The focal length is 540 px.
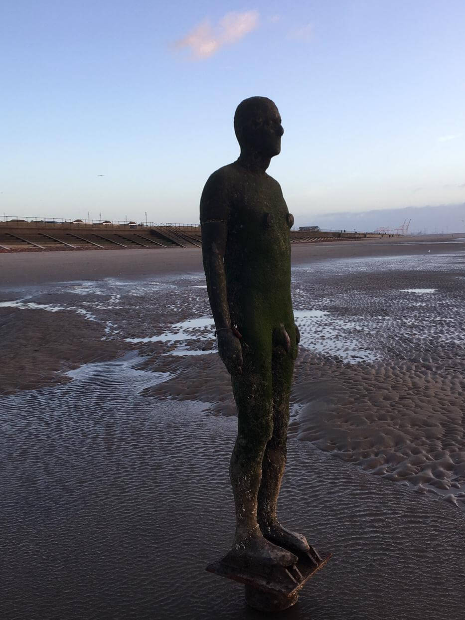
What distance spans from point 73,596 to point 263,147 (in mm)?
2631

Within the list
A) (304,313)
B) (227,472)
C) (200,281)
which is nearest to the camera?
(227,472)

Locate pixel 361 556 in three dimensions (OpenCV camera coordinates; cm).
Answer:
(76, 145, 326)

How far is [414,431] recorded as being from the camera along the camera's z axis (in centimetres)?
517

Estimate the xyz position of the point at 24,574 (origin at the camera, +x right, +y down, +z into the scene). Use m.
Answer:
(-1.18, 1.50, 3.19)

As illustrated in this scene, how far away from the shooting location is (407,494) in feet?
13.2

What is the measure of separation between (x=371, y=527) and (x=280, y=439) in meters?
1.06

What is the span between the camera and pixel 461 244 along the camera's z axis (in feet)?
221

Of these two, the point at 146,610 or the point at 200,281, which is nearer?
the point at 146,610

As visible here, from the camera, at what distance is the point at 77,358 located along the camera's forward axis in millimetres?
8813

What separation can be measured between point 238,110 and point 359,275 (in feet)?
65.9

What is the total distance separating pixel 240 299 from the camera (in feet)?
9.42

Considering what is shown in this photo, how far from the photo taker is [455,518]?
363 cm

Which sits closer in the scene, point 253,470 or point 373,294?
point 253,470

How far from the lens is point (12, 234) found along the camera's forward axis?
50.4 metres

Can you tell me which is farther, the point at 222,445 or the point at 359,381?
the point at 359,381

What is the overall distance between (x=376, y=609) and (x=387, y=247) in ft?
189

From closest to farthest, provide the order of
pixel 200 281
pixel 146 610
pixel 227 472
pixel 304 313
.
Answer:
pixel 146 610 < pixel 227 472 < pixel 304 313 < pixel 200 281

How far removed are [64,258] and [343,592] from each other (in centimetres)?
3496

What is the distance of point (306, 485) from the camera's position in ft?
13.9

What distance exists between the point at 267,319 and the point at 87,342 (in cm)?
749

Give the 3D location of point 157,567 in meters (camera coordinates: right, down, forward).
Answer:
(-0.43, 1.48, 3.22)

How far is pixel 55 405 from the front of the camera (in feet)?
21.1
